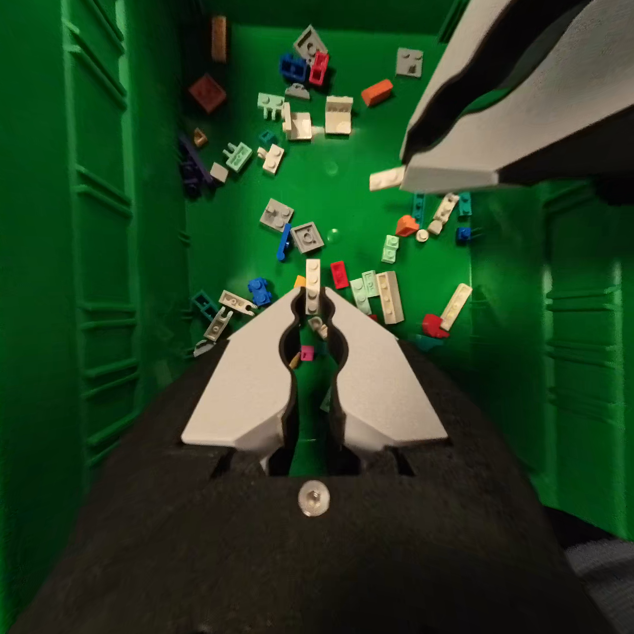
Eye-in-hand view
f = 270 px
What is the Euclidean distance between the long white plate at 312,286 and the green bin at 103,240?
Options: 0.186 m | 0.370 m | 0.735 m | 0.094 m
0.094 m
I'm trying to figure out if the green bin at 103,240 or point 217,156 is closer to the camera. Which?
Options: point 217,156 | the green bin at 103,240
the green bin at 103,240
how far away is point 293,286 from the camera in this shot
Options: 0.303 m | 0.169 m
0.169 m
What is the Euclidean distance between point 626,159 and point 223,62?
Options: 0.104 m | 0.205 m
0.205 m
Can you tell if the long white plate at 312,286 is more than 0.32 m away from the camera?
Options: No | Yes
No
